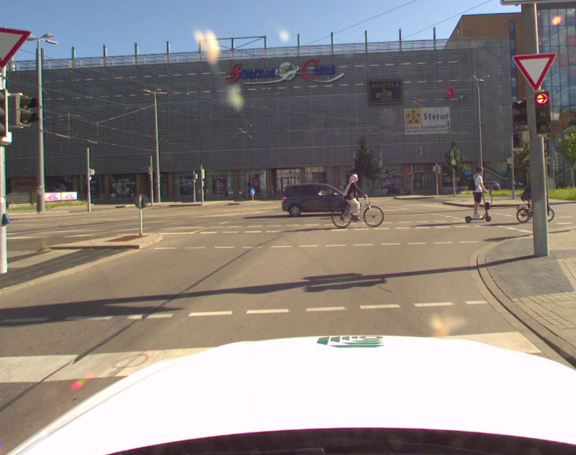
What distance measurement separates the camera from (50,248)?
10.6m

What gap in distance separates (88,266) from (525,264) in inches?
319

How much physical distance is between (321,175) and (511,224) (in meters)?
50.7

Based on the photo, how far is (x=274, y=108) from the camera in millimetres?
62693

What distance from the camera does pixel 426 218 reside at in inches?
625

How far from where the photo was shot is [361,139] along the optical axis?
199 feet

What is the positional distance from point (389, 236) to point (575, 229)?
17.9 feet

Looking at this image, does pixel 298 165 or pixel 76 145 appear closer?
pixel 298 165

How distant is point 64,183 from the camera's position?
7125cm

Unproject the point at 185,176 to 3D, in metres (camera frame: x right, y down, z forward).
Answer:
(-15.99, -8.34, 67.45)

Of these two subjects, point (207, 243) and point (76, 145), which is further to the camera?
point (76, 145)

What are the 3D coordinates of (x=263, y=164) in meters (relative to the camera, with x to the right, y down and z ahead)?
(-3.60, -9.87, 63.99)

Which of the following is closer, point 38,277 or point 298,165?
point 38,277

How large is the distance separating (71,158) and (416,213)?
66.8 metres

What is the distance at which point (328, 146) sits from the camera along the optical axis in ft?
202

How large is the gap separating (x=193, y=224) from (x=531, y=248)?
478 inches

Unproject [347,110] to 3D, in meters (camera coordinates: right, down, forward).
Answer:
(9.40, -17.93, 60.47)

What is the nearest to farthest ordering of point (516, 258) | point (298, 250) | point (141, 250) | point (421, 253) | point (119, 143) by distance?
1. point (516, 258)
2. point (421, 253)
3. point (298, 250)
4. point (141, 250)
5. point (119, 143)

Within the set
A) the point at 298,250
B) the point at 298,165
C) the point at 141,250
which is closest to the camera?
the point at 298,250

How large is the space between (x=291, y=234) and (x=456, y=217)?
758cm

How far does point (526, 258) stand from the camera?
723 cm

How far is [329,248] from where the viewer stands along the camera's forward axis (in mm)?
9867

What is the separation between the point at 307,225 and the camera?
583 inches
